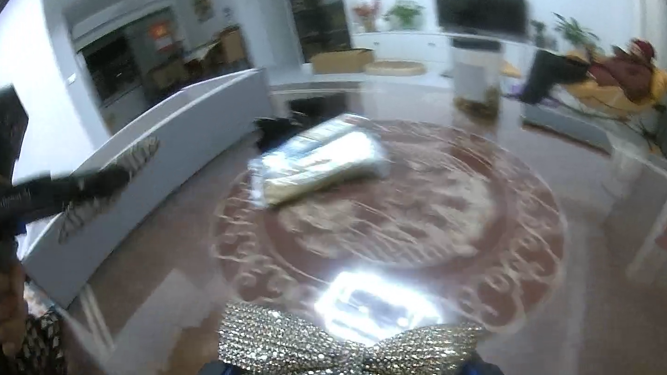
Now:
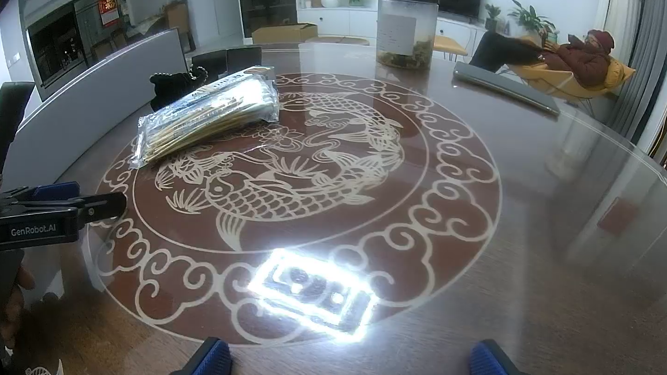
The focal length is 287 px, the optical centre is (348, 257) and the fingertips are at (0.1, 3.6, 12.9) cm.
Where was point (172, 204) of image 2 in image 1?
[307, 246]
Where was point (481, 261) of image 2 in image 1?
[554, 293]
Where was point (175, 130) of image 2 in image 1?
[294, 176]
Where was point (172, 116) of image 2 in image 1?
[286, 162]
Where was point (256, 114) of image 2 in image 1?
[368, 167]
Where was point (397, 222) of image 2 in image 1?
[493, 266]
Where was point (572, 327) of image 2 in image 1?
[631, 341]
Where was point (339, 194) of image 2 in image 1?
[452, 245]
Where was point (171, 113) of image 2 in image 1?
[284, 159]
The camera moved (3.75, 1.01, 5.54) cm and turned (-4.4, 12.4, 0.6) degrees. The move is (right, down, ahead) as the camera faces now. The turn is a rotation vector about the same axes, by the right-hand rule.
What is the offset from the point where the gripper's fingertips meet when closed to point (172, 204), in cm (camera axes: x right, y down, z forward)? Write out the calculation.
In image 1: (307, 246)
Lens distortion: too large to triangulate
Depth by eye ≈ 17.3 cm
Right of the camera ≈ -12.4 cm
Down from the camera ≈ -3.8 cm
Offset = (right, down, depth) - fingertips = (-12.4, -3.8, 17.3) - (0.1, 3.6, 12.9) = (-12.5, -7.4, 4.4) cm
Between the fingers? no
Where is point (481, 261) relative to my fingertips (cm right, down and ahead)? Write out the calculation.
In image 1: (554, 293)
Lens distortion: too large to triangulate
Depth by eye ≈ 14.4 cm
Right of the camera ≈ 7.2 cm
Down from the camera ≈ 0.2 cm
Offset = (right, down, depth) - fingertips = (7.2, 0.2, 14.4) - (0.1, 3.6, 12.9) = (7.1, -3.4, 1.5) cm
Between the fingers? no
